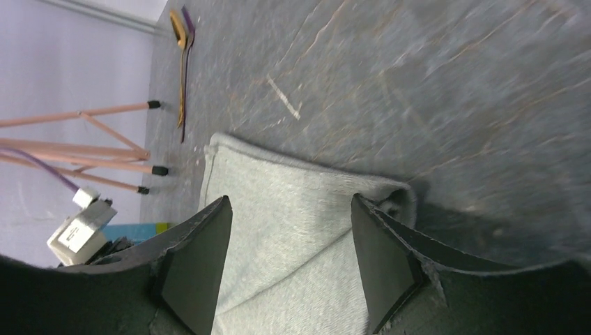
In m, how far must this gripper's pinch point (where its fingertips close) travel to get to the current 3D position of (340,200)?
0.032

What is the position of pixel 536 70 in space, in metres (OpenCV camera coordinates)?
(0.083, -0.034, 0.103)

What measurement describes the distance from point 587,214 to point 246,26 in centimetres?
30.4

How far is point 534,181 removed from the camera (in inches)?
3.98

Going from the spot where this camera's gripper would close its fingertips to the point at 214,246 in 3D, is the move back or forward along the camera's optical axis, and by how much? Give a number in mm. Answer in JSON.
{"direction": "back", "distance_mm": 34}

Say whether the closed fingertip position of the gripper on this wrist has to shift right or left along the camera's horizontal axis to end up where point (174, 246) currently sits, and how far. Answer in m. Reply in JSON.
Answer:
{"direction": "left", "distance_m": 0.032}

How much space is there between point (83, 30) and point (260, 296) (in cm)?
90.0

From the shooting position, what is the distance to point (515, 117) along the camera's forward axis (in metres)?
0.107

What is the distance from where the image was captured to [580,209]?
3.60 inches

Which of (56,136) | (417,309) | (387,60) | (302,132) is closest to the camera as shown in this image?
(417,309)

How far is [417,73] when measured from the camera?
0.141 m

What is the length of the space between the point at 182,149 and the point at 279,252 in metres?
0.342

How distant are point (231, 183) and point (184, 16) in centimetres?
39.6

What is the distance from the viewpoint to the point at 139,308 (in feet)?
0.200

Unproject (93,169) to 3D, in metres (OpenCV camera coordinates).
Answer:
(-0.544, 0.003, 0.812)

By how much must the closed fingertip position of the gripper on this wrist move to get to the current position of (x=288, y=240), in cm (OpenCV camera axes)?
(-0.2, 3.0, 4.7)

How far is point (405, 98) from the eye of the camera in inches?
5.74

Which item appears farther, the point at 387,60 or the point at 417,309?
the point at 387,60

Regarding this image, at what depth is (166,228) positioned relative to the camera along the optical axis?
0.541 meters

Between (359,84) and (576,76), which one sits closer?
(576,76)

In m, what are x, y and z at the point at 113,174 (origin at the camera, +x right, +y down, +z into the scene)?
(-0.517, 0.018, 0.857)

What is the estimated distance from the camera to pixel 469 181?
4.67 inches

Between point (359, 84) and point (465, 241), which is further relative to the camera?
point (359, 84)

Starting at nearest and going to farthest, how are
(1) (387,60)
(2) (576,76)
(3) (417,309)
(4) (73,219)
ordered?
(3) (417,309)
(2) (576,76)
(1) (387,60)
(4) (73,219)

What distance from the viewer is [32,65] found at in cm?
74.2

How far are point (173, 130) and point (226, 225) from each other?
472 mm

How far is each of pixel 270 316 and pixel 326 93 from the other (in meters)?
0.172
